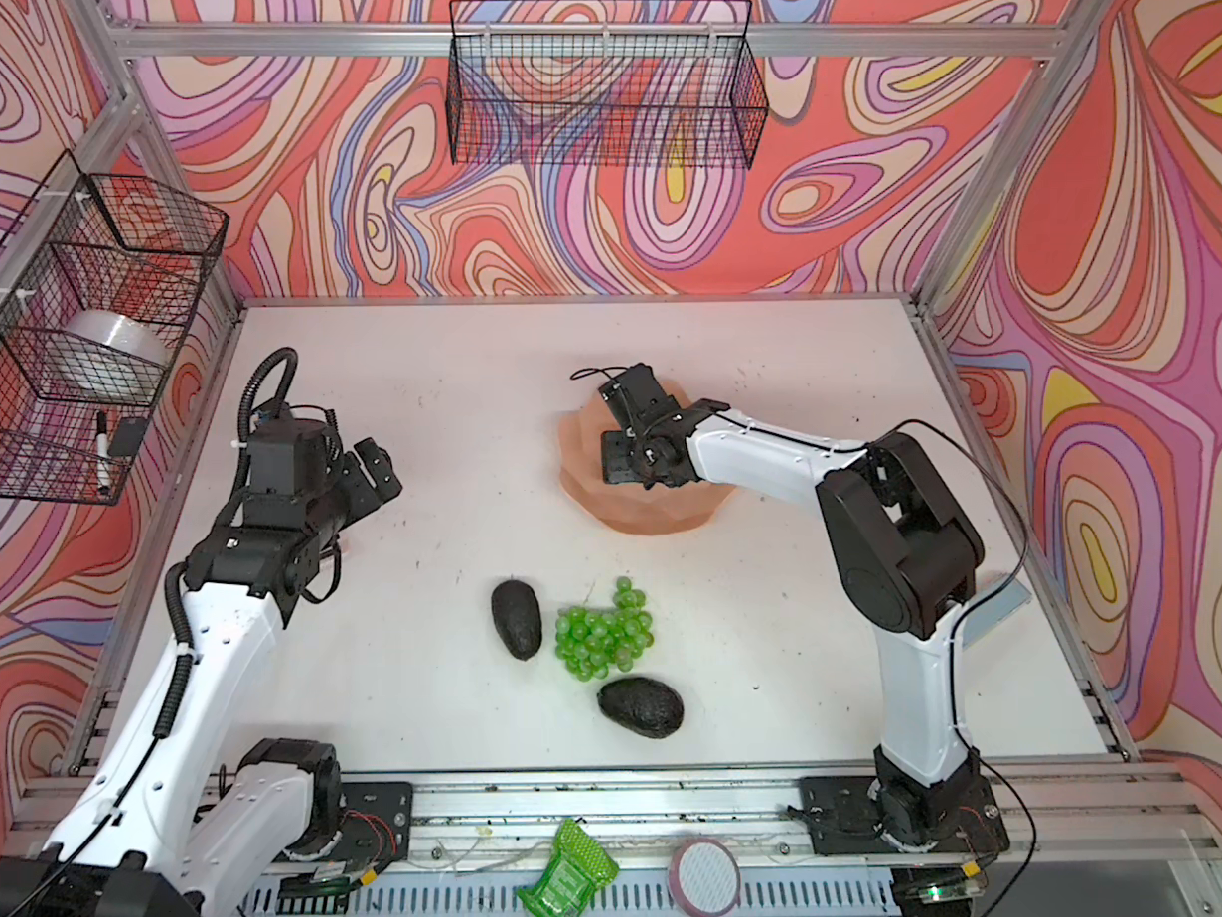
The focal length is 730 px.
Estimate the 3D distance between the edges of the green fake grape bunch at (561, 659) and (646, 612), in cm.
11.4
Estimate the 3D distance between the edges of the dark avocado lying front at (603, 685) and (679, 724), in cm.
8.9
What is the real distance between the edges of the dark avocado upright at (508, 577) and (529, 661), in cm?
9.8
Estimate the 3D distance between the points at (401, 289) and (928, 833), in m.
1.011
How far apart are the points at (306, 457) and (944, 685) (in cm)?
55.8
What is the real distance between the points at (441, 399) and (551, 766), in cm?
52.6
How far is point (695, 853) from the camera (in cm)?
68.2
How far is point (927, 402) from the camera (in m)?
1.121
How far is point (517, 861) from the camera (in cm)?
72.9
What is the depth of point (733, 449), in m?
0.673
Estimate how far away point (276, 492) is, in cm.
59.7
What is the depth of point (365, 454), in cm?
74.6
